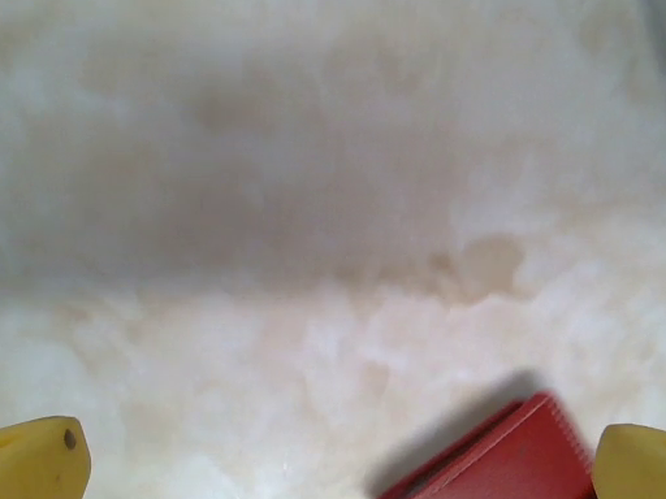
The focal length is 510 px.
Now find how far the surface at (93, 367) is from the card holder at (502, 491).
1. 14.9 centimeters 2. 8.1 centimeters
1
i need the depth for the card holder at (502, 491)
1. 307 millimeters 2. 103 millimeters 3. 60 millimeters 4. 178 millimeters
4
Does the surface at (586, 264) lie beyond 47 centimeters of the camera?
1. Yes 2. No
2
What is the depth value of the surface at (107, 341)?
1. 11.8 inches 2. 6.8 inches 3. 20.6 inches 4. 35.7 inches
2
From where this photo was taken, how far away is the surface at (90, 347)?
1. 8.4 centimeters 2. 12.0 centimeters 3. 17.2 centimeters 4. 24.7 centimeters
3
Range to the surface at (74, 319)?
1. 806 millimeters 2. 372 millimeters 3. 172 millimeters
3
